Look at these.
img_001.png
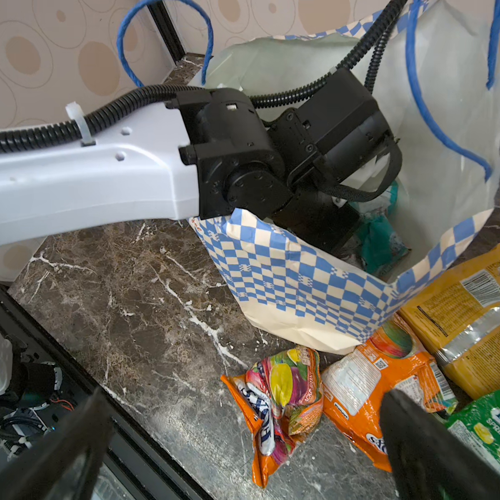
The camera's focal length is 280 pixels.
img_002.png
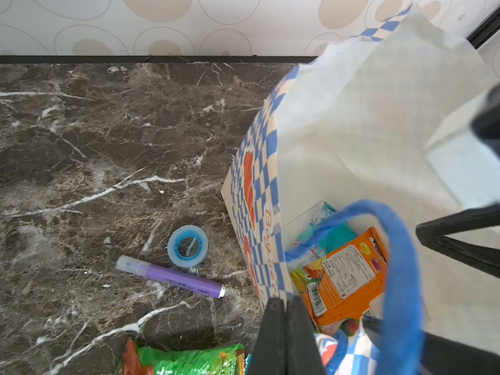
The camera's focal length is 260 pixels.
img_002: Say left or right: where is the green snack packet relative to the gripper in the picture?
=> left
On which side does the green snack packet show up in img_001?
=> right
